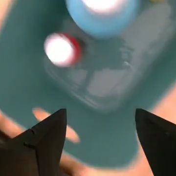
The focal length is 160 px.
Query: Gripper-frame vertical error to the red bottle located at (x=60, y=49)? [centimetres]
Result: 3.9 cm up
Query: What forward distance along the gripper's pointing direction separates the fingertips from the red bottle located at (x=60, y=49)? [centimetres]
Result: 6.3 cm
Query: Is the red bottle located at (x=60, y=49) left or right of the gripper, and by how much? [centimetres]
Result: 3.7 cm left
